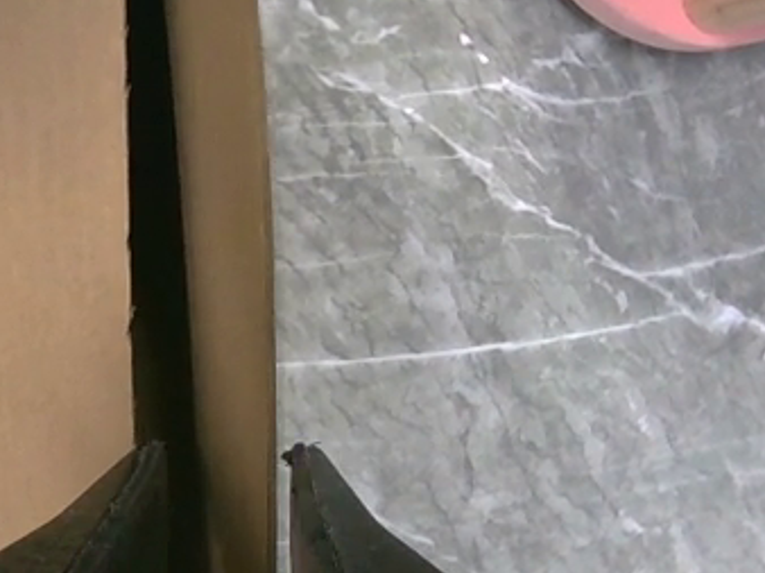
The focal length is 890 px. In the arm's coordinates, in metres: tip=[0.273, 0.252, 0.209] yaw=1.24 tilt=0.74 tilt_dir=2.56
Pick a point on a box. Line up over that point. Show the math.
Box: at (5, 82)
Where the gripper would land: (131, 321)
Offset right in the picture ≈ -0.034 m
Offset up in the picture ≈ 0.061 m
Picture right, in the arm's axes = (cos(yaw), sin(yaw)) = (cos(1.24), sin(1.24)) = (0.325, 0.946)
Picture up, in the arm's axes = (-sin(yaw), cos(yaw)) = (-0.946, 0.325)
Move = offset right · picture right + offset up · picture up = -0.034 · (0.325, 0.946) + 0.061 · (-0.946, 0.325) = (-0.069, -0.012) m
Target = tip + move = (0.273, 0.252) + (-0.069, -0.012) = (0.204, 0.240) m
Distance to move = √((-0.069)² + (-0.012)²) = 0.070 m
Lined up before moving (within 0.02 m)? 0.070 ≥ 0.02, so no
